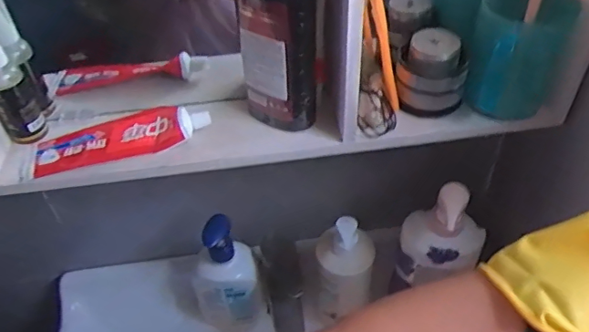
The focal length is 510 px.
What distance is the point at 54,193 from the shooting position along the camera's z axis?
1.593 feet

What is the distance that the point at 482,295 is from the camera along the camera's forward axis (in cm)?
30.3

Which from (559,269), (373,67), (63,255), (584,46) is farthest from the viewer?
(63,255)

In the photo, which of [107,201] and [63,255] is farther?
[63,255]

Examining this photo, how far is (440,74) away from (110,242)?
0.460 metres

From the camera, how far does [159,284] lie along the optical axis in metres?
0.722

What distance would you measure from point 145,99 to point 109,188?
116 mm

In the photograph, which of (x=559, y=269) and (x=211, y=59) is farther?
(x=211, y=59)

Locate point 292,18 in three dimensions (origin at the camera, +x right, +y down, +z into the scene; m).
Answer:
(-0.002, -0.121, 0.416)

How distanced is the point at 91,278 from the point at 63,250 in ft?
0.311

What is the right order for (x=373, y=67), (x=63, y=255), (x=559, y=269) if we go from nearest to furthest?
1. (x=559, y=269)
2. (x=373, y=67)
3. (x=63, y=255)

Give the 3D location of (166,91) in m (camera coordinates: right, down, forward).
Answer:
(-0.143, -0.083, 0.564)

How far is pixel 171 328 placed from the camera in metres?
0.727

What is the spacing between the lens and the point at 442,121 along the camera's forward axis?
509mm

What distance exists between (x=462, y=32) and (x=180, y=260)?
1.592ft

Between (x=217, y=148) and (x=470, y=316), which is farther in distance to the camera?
(x=217, y=148)

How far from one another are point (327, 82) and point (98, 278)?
440 mm

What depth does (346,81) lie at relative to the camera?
1.419ft

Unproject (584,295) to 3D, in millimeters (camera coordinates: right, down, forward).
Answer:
(157, 70, 273)

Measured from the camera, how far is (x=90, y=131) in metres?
0.494

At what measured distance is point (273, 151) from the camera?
1.623ft

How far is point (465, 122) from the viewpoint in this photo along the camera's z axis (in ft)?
1.664

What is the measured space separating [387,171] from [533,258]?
394 millimetres
